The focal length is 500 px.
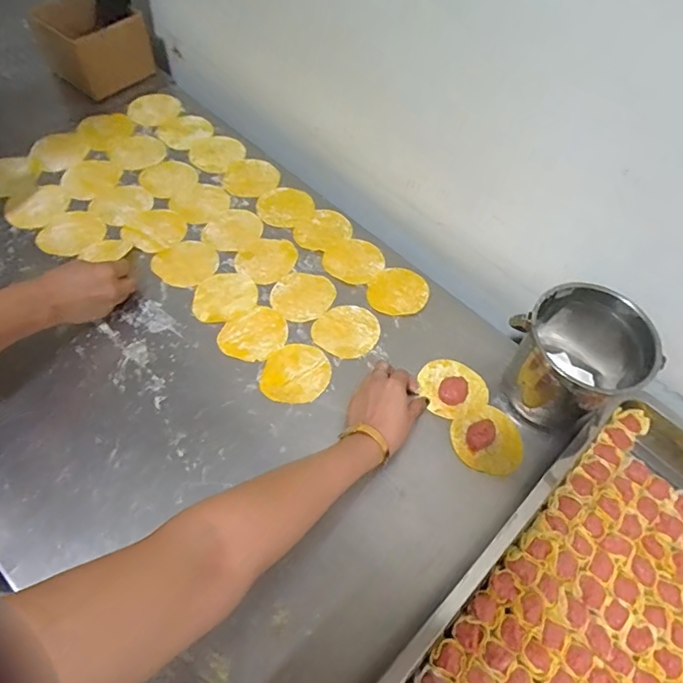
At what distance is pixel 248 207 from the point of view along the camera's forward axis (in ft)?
2.415

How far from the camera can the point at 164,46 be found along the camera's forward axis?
0.826 meters

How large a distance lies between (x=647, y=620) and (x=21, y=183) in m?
0.945

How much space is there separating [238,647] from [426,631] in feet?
0.581

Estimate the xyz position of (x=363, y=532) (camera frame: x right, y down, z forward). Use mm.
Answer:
(23, 202, 528)

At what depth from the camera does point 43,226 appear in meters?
0.682

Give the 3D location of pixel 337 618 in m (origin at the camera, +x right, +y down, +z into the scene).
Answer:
(-0.003, 0.273, 0.490)

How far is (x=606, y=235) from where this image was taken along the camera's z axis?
68.1 centimetres

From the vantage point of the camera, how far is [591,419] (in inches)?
22.05

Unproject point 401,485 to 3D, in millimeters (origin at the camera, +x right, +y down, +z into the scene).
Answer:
(67, 159, 554)

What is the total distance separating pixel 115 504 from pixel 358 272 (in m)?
0.407

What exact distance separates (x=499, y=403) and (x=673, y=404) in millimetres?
200

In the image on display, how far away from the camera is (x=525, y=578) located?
0.487 meters

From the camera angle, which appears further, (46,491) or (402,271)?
(402,271)

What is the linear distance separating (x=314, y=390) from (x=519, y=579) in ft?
0.965

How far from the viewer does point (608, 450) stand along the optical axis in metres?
0.559

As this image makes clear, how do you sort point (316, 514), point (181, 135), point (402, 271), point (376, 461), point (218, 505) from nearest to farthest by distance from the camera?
point (218, 505)
point (316, 514)
point (376, 461)
point (402, 271)
point (181, 135)

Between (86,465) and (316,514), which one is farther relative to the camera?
(86,465)

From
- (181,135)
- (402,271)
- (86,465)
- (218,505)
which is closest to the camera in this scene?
(218,505)

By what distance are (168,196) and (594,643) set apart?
2.408 feet

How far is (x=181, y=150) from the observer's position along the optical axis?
773 mm

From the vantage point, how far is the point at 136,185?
721 millimetres

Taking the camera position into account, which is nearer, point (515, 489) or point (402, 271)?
point (515, 489)
